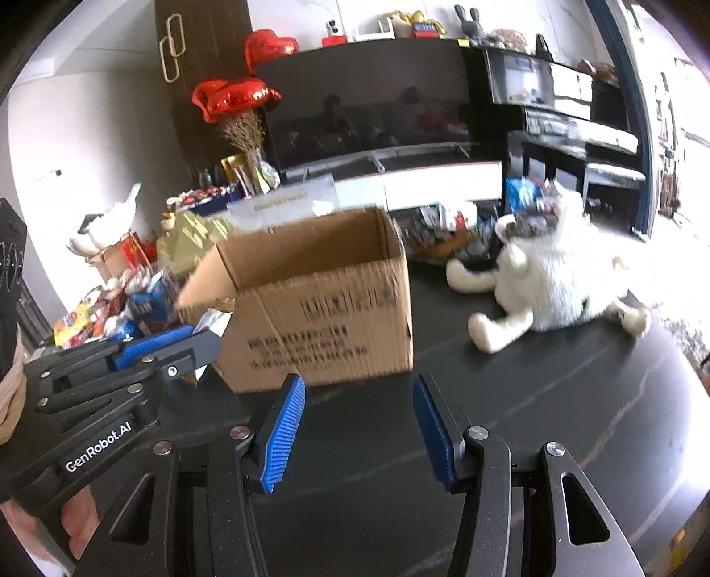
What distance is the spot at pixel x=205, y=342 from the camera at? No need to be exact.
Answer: It's about 133 millimeters away.
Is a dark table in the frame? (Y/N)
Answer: Y
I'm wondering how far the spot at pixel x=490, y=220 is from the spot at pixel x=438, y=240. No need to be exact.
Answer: Around 103 millimeters.
